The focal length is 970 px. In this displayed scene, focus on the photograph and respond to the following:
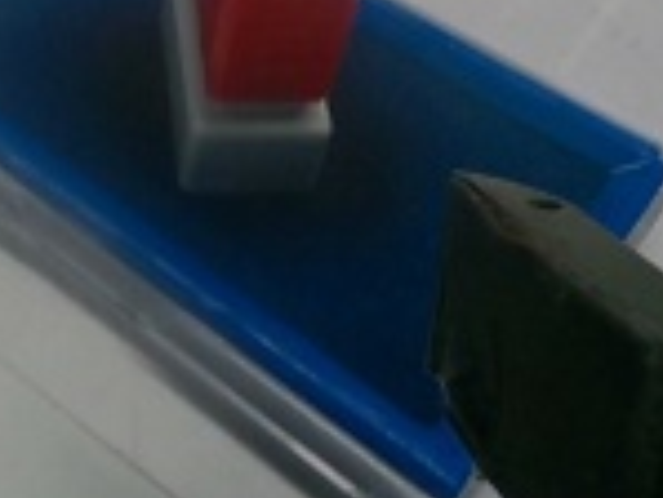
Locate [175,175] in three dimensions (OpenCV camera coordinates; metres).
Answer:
(-0.027, -0.013, 0.168)

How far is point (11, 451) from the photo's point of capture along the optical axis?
5.98 inches

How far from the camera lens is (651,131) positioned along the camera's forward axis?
22.4 cm

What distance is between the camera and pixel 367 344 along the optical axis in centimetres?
16.1

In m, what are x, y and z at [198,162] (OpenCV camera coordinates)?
(-0.022, -0.015, 0.162)

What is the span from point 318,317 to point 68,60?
0.07 m

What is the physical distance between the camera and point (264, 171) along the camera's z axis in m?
0.17

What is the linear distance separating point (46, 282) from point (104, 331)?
1.4 cm

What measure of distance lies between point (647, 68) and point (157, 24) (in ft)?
0.36

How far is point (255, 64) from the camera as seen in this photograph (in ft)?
0.50

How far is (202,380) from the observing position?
164 millimetres

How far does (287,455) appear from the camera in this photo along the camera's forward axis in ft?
0.53

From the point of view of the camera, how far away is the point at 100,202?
0.16 meters

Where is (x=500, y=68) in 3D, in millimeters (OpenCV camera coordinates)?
(31, -35, 197)

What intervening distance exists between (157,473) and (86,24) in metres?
0.09

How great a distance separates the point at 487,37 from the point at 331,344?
10.1 centimetres

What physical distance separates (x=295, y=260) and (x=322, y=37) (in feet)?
0.12

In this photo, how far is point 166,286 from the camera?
6.17 inches
